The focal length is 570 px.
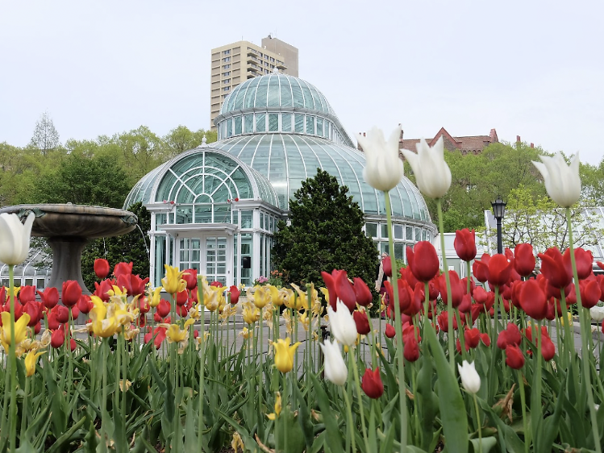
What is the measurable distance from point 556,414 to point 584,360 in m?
0.17

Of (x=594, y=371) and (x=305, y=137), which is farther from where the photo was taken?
(x=305, y=137)

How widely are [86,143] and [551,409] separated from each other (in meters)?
43.2

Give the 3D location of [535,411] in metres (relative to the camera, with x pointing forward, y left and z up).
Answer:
(1.64, -0.67, -0.54)

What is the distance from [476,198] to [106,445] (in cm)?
3745

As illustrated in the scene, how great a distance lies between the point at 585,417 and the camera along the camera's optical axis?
1753 millimetres

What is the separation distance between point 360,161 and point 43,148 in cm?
2646

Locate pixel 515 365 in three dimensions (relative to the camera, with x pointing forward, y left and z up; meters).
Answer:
(1.73, -0.65, -0.42)

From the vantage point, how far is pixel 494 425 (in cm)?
183

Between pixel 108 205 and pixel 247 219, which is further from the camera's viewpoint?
pixel 108 205

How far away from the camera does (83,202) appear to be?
92.5 feet

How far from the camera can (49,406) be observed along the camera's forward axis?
219 cm

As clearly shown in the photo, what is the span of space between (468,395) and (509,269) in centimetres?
48

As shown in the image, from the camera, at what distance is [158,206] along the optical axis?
21.8 m

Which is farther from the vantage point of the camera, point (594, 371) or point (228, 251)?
point (228, 251)

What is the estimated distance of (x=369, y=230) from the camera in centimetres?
2416

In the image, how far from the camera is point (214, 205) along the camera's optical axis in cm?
2172

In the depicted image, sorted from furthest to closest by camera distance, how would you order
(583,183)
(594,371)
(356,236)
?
(583,183) → (356,236) → (594,371)

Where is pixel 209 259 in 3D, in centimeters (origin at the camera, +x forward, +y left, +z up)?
(2209, 361, -130)

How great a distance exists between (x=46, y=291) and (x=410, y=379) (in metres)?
1.96

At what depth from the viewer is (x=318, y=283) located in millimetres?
16266

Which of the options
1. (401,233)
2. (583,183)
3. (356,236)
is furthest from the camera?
(583,183)

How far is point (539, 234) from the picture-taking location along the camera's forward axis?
1993cm
